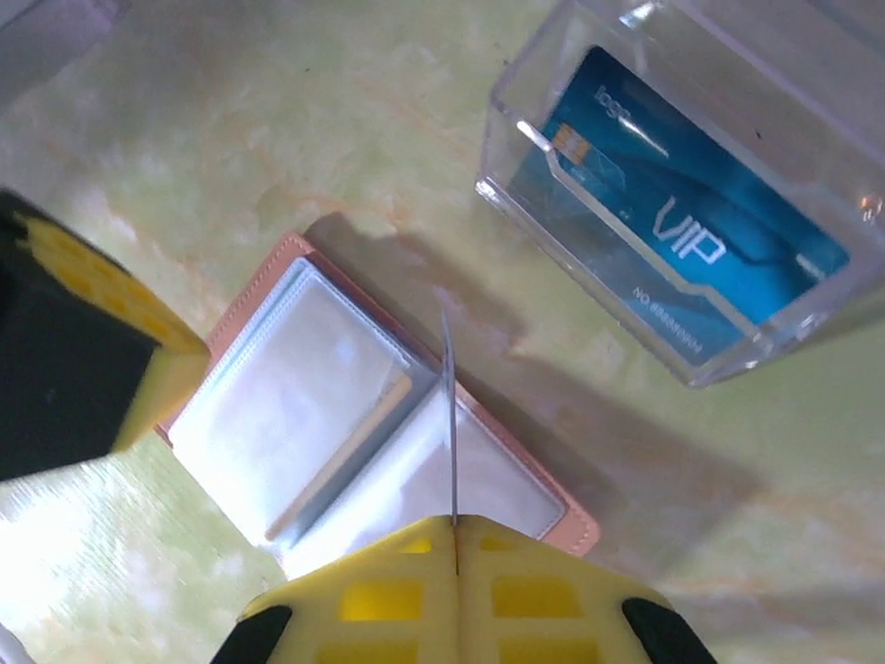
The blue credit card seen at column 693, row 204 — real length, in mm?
About 84 mm
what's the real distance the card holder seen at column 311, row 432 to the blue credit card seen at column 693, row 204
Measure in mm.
About 145 mm
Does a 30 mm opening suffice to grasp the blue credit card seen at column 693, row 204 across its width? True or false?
False
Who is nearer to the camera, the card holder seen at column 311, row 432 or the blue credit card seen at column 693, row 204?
The blue credit card
